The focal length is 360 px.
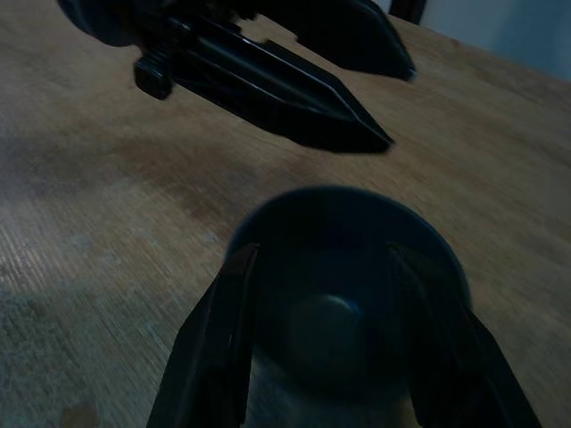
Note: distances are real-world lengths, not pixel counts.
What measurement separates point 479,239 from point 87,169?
0.26m

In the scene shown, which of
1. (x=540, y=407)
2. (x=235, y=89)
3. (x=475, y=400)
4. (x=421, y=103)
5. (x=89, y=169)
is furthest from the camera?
(x=421, y=103)

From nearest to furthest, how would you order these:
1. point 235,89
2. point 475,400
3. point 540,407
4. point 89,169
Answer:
point 475,400
point 235,89
point 540,407
point 89,169

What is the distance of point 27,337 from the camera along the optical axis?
0.16 meters

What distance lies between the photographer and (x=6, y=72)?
0.33 m

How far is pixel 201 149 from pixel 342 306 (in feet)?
0.51

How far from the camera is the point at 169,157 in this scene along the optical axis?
0.840 ft

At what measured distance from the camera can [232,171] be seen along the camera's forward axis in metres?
0.25

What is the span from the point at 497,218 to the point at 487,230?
0.64 inches

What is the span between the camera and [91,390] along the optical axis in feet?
0.48

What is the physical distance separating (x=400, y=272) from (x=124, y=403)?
0.12 meters

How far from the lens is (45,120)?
280 millimetres

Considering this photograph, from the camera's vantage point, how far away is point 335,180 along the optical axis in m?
0.25

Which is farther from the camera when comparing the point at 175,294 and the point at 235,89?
the point at 175,294

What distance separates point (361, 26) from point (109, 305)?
0.17 metres

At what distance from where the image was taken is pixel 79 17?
0.435ft

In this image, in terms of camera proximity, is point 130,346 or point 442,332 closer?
point 442,332

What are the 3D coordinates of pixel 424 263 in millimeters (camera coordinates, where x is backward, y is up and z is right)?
(-90, -13, 35)

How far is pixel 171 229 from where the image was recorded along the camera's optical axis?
0.685 feet

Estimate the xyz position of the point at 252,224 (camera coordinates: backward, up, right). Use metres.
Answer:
(-0.150, -0.006, -0.014)

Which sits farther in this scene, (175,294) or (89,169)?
(89,169)

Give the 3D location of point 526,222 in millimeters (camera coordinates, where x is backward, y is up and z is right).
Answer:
(-229, -8, 155)

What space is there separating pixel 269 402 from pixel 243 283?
0.296ft
